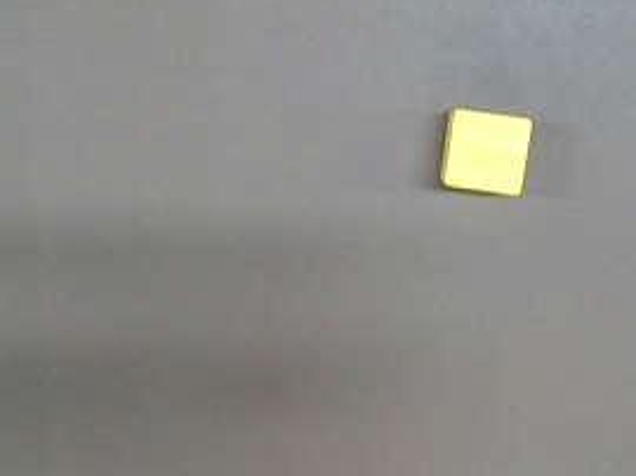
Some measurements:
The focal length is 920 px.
Width-wise, the yellow block at 486,147 comes in at 5 centimetres.
The distance between the lens and the yellow block at 486,147 is 58 centimetres.
